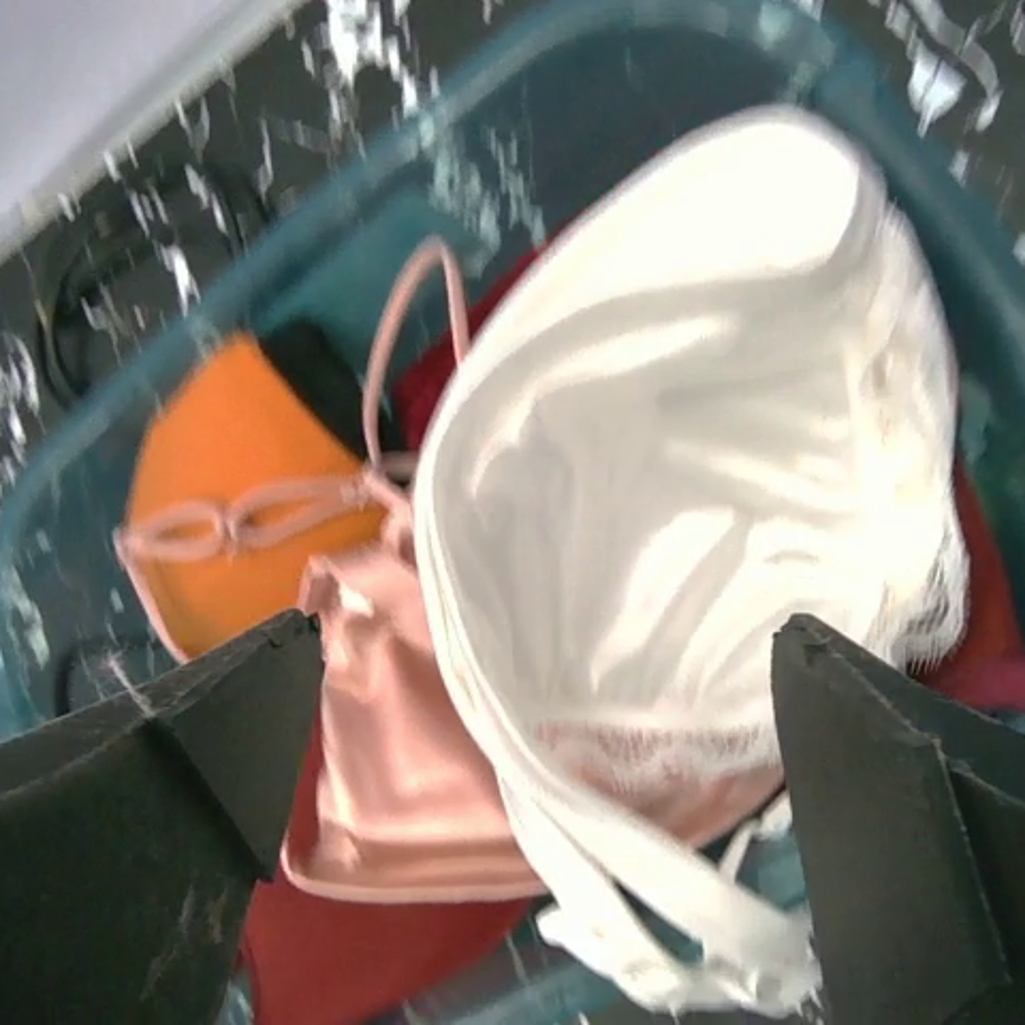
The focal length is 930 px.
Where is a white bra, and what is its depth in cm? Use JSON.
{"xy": [684, 468], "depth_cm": 23.5}
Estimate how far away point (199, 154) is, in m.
0.42
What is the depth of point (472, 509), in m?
0.23
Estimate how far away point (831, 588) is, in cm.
22.9
